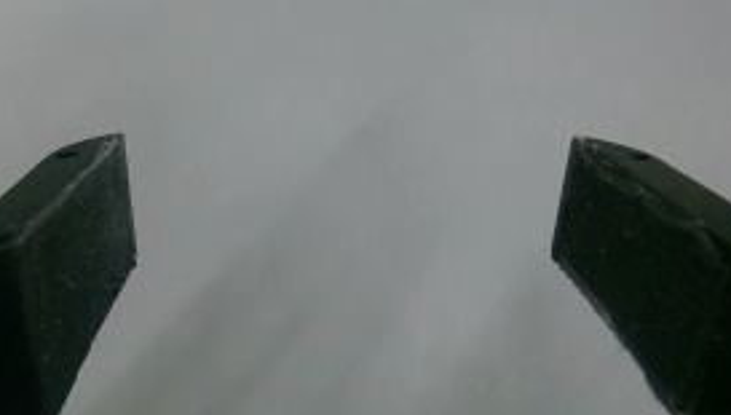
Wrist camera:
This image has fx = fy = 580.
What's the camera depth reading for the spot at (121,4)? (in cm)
Around 16.7 cm
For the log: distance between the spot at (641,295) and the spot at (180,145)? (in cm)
Around 11.6 cm
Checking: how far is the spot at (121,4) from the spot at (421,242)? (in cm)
Around 11.3 cm
